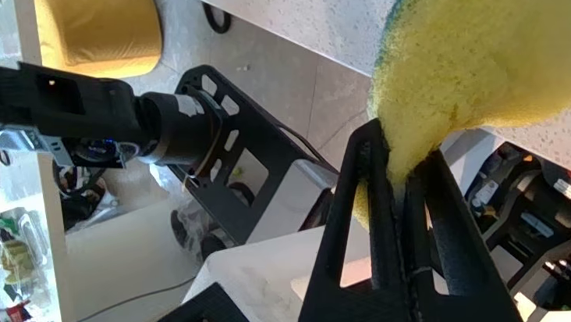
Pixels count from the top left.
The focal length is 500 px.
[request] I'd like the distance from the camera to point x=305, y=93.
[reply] 1.798 m
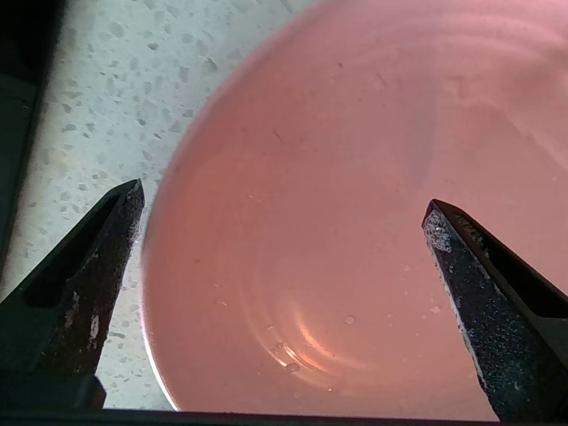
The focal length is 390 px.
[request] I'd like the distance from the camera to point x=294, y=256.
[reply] 0.149 m
